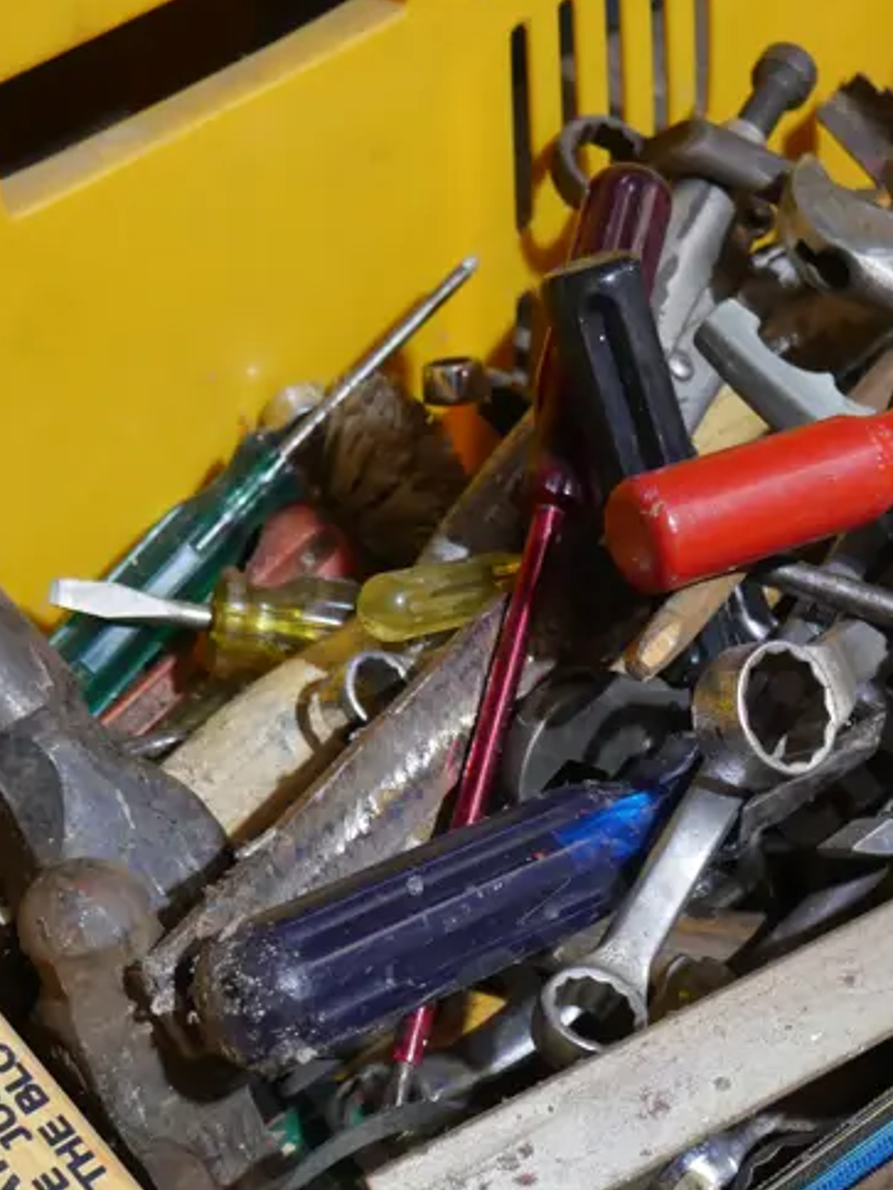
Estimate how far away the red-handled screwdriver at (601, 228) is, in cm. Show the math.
Opposite edges: (643, 166), (389, 1109)
Actual span across the view ≈ 22.3 cm
Span in the image = √((643 − 389)² + (1109 − 166)²) = 977 px
Focal length ≈ 2330 px
Distance from the camera = focal length × actual span / span in the image = 2330 × 22.3 / 977 = 53.2 cm
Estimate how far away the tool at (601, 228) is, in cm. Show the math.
Opposite edges: (643, 166), (389, 1109)
Actual span across the view ≈ 22.3 cm
Span in the image = √((643 − 389)² + (1109 − 166)²) = 977 px
Distance from the camera = focal length × actual span / span in the image = 2330 × 22.3 / 977 = 53.2 cm
